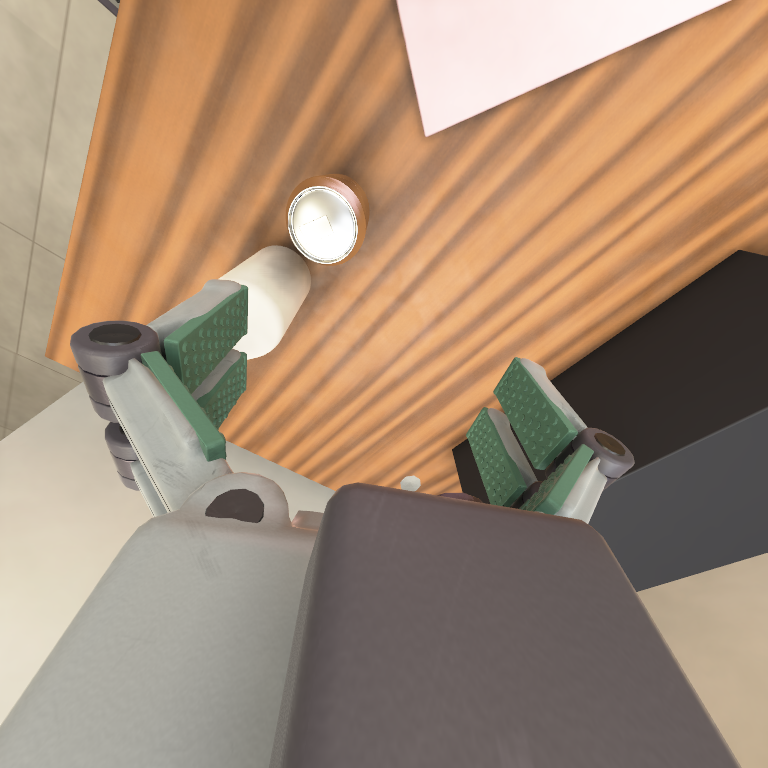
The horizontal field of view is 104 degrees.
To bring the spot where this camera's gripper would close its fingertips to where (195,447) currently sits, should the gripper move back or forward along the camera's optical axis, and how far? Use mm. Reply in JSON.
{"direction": "back", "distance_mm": 80}

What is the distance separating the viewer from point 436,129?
28.6 cm

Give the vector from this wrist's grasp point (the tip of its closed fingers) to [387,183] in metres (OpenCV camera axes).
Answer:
(0.007, -0.208, 0.180)

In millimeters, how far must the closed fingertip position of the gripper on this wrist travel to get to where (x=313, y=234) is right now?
162

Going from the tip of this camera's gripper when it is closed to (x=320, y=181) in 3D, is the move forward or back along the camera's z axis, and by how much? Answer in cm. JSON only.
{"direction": "forward", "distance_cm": 8.7}

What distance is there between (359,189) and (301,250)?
0.308 ft

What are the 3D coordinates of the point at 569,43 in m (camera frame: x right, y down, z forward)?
(0.158, -0.290, 0.254)

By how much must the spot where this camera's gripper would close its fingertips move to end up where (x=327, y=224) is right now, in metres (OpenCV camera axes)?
(-0.041, -0.120, 0.098)

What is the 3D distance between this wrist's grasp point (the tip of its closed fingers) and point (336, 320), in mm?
290

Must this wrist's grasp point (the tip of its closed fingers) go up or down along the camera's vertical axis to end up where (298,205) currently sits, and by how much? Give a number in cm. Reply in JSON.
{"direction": "up", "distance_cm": 13.1}

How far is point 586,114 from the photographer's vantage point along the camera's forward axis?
0.935ft

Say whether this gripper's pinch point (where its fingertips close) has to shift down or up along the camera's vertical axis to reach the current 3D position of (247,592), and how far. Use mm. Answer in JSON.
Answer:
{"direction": "down", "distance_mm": 31}

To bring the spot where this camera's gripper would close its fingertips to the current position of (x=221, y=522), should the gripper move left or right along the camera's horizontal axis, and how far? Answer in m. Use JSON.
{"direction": "left", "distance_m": 0.020}

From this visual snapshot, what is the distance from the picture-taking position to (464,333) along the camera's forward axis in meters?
0.420

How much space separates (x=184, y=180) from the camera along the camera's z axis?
12.35 inches

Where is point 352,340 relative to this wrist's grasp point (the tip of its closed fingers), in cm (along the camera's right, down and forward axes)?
(-4.1, -5.7, 29.0)

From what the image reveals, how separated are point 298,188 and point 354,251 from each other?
0.197 feet

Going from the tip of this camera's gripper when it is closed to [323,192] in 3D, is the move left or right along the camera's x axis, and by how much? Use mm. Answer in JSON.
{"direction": "left", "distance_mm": 41}

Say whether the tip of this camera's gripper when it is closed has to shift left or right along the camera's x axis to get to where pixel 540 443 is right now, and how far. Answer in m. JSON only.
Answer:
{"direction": "right", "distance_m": 0.059}

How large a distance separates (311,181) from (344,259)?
2.32 inches
